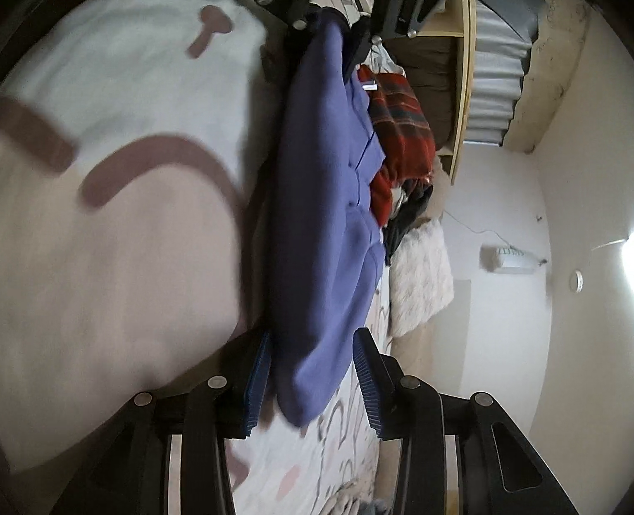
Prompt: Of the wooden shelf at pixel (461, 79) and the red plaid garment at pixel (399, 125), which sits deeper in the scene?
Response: Looks like the wooden shelf.

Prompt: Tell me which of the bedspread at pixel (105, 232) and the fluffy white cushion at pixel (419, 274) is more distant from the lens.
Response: I'd go with the fluffy white cushion.

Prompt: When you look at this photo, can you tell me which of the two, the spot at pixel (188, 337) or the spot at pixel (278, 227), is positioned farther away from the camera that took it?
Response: the spot at pixel (278, 227)

